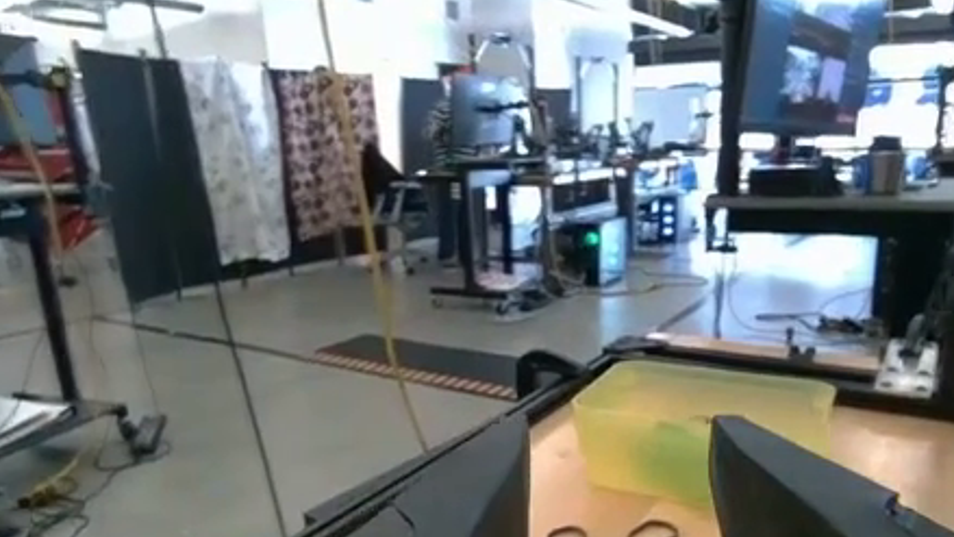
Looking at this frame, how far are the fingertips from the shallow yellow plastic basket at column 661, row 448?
roughly 41.5 centimeters
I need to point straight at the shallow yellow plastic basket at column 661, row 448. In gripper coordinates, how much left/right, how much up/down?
6.4 centimeters to the right / 19.8 centimeters down
